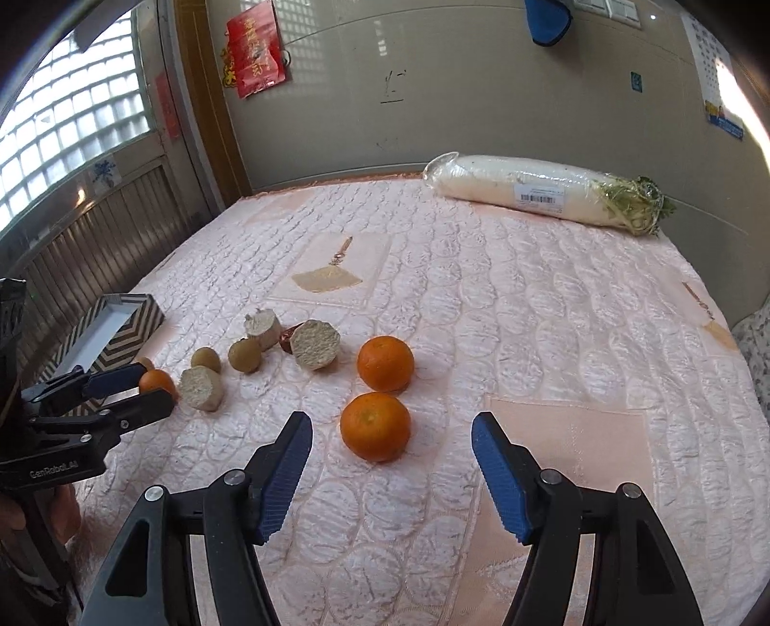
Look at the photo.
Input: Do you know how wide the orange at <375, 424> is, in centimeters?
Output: 3.3
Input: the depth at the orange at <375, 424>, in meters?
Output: 0.128
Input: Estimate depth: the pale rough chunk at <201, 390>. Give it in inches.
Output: 6.7
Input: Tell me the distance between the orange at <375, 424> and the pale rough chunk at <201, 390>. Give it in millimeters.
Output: 125
